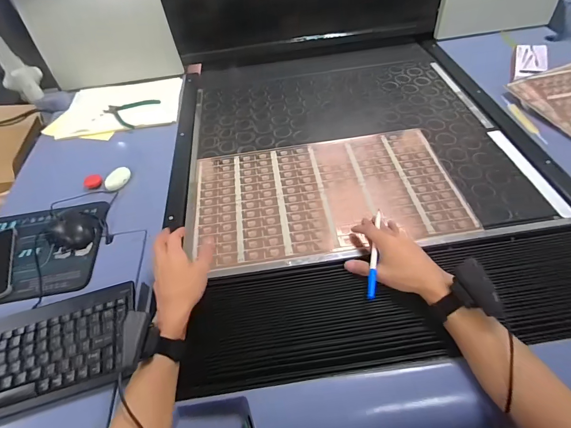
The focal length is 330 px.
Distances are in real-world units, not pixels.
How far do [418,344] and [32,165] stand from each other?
89.8 centimetres

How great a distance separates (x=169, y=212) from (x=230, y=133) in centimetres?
26.8

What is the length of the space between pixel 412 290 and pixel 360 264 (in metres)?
0.085

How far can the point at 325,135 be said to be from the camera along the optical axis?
0.789 meters

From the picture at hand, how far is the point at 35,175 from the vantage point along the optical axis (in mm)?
761

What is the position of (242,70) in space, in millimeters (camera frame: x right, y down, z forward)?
(-134, -445, 1035)

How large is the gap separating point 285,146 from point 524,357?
0.575 metres

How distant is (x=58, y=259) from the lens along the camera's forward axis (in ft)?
1.994

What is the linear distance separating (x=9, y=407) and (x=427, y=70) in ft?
3.691

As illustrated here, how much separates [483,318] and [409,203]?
26.2 centimetres

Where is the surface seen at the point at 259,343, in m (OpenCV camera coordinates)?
(-0.040, 0.201, 0.517)

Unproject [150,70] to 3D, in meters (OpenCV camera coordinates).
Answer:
(-0.408, -0.432, 1.000)

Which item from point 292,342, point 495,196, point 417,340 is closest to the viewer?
point 417,340

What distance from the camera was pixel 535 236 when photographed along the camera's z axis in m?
0.564

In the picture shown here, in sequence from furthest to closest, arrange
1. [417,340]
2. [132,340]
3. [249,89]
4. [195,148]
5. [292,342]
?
[249,89] → [195,148] → [292,342] → [417,340] → [132,340]

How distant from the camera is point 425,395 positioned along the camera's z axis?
449 millimetres

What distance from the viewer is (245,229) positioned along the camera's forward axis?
24.50 inches

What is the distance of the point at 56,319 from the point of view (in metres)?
0.504

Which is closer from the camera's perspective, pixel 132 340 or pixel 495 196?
pixel 132 340

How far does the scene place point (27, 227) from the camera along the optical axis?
0.660 meters

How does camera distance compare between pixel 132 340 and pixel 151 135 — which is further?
pixel 151 135

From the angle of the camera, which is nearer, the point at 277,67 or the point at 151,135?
the point at 151,135

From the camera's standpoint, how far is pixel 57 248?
2.049 ft
